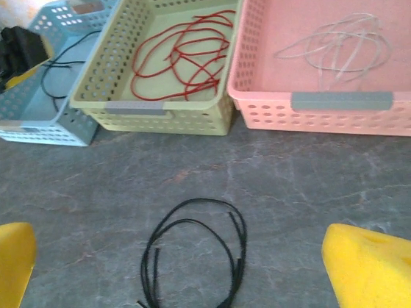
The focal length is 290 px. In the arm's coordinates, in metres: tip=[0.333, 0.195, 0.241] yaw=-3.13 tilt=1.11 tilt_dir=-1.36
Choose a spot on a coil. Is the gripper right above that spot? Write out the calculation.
Coil: at (206, 200)
Going straight down, the gripper lands at: (266, 297)
Gap right in the image ≈ -0.051 m
Gap up in the image ≈ 0.099 m
Image right, in the arm's axes = (cos(yaw), sin(yaw)) = (cos(-3.13), sin(-3.13)) = (-1.000, -0.012)
Image up, in the arm's axes = (-sin(yaw), cos(yaw)) = (0.012, -1.000)
Move = gap right × image right + gap up × image up = -0.051 × (-1.000, -0.012) + 0.099 × (0.012, -1.000) = (0.052, -0.098) m
New position = tip + move = (0.333, 0.195) + (0.052, -0.098) = (0.385, 0.097) m
Length of the move = √(0.052² + (-0.098)²) = 0.111 m
Lined up (within 0.02 m)? 0.111 ≥ 0.02, so no
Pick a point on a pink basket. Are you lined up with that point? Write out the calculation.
Pink basket: at (341, 113)
Going straight down, the gripper lands at: (266, 297)
Gap right in the image ≈ 0.104 m
Gap up in the image ≈ 0.150 m
Image right, in the arm's axes = (cos(yaw), sin(yaw)) = (cos(-3.13), sin(-3.13)) = (-1.000, -0.012)
Image up, in the arm's axes = (-sin(yaw), cos(yaw)) = (0.012, -1.000)
Move = gap right × image right + gap up × image up = 0.104 × (-1.000, -0.012) + 0.150 × (0.012, -1.000) = (-0.102, -0.151) m
New position = tip + move = (0.333, 0.195) + (-0.102, -0.151) = (0.231, 0.044) m
Length of the move = √((-0.102)² + (-0.151)²) = 0.182 m
Lined up (within 0.02 m)? 0.182 ≥ 0.02, so no
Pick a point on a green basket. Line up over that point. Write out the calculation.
Green basket: at (161, 113)
Going straight down, the gripper lands at: (266, 297)
Gap right in the image ≈ -0.077 m
Gap up in the image ≈ 0.178 m
Image right, in the arm's axes = (cos(yaw), sin(yaw)) = (cos(-3.13), sin(-3.13)) = (-1.000, -0.012)
Image up, in the arm's axes = (-sin(yaw), cos(yaw)) = (0.012, -1.000)
Move = gap right × image right + gap up × image up = -0.077 × (-1.000, -0.012) + 0.178 × (0.012, -1.000) = (0.079, -0.177) m
New position = tip + move = (0.333, 0.195) + (0.079, -0.177) = (0.412, 0.018) m
Length of the move = √(0.079² + (-0.177)²) = 0.194 m
Already lined up (within 0.02 m)? 0.194 ≥ 0.02, so no
